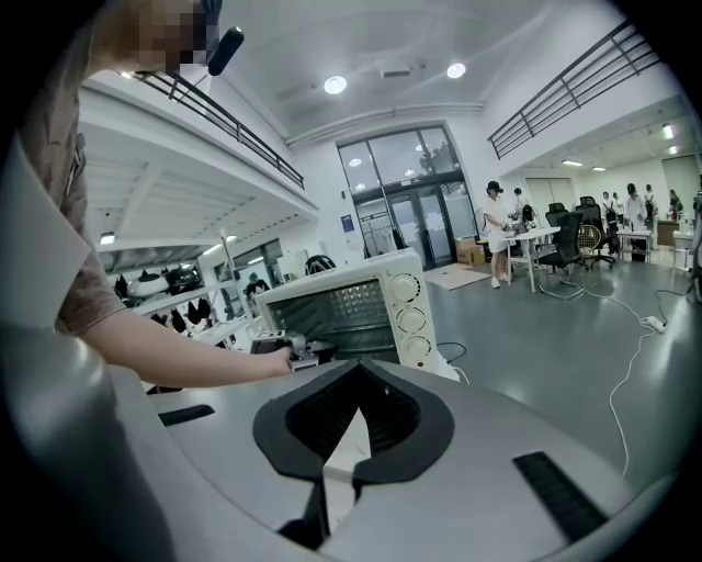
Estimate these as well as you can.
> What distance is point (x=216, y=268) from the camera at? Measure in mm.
~3900 mm.
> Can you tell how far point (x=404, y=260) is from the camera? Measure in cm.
~26.6 cm.
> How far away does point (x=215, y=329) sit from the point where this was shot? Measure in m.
~1.263 m.
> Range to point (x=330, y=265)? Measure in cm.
~153.1 cm.
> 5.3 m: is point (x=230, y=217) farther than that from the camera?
No.
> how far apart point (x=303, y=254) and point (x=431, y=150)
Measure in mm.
~4559 mm.
